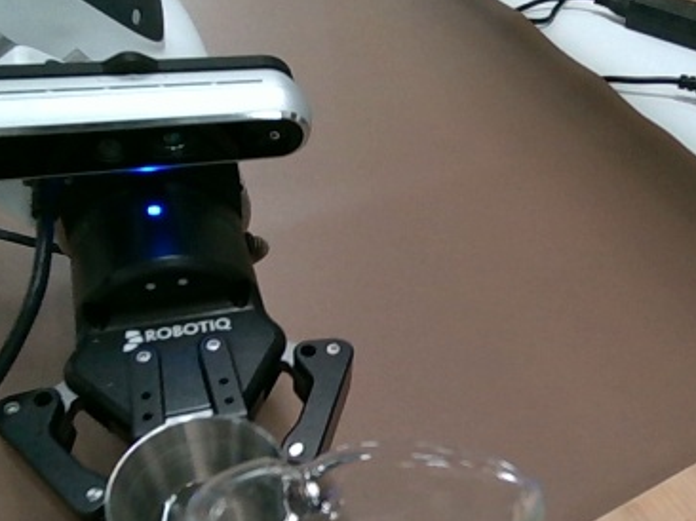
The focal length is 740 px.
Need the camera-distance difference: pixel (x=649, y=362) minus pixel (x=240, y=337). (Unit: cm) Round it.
It's 15 centimetres deeper.

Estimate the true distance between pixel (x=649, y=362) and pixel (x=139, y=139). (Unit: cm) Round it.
My estimate is 31 centimetres.

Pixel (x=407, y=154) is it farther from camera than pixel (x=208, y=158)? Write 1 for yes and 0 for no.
1

